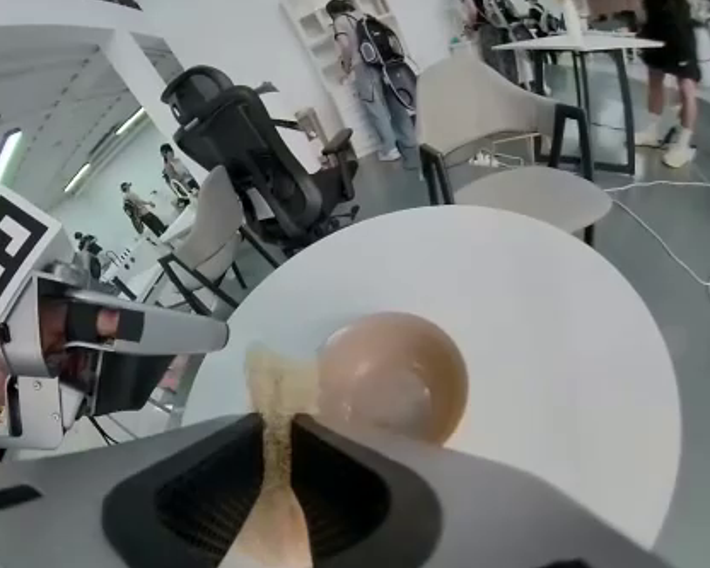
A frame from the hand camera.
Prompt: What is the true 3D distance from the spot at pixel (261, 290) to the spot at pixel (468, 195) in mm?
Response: Straight line: 681 millimeters.

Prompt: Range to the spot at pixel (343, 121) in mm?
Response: I'd estimate 2384 millimeters.

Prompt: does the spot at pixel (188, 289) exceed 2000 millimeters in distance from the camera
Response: No

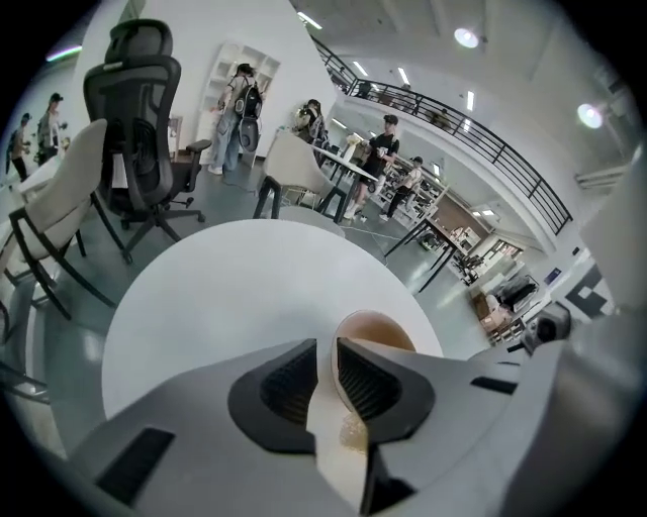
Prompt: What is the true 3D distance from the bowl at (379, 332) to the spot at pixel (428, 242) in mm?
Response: Straight line: 3756 millimeters.

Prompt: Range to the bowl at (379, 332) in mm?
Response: I'd estimate 166 millimeters.

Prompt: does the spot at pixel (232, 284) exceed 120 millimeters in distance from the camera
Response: Yes

